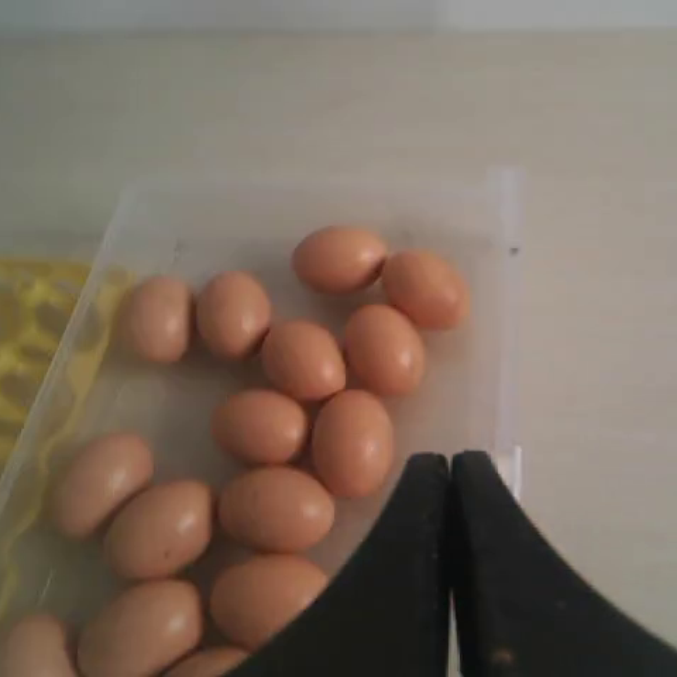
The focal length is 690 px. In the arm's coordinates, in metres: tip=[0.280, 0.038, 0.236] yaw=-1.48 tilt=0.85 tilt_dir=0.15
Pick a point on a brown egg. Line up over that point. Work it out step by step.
Brown egg: pixel (351, 430)
Spot straight below the gripper: (463, 623)
Error right in the image ≈ -0.054 m
Error up in the image ≈ 0.083 m
Image right, in the arm's axes = (cos(yaw), sin(yaw)) = (cos(-1.48), sin(-1.48)) = (0.091, -0.996)
Image up, in the arm's axes = (-sin(yaw), cos(yaw)) = (0.996, 0.091)
Move = error right × image right + error up × image up = -0.054 × (0.091, -0.996) + 0.083 × (0.996, 0.091) = (0.078, 0.061) m
Goal = tip + move = (0.280, 0.038) + (0.078, 0.061) = (0.358, 0.099) m
Length of the move = √(0.078² + 0.061²) = 0.099 m
Lined up before moving (within 0.02 m)? 0.099 ≥ 0.02, so no
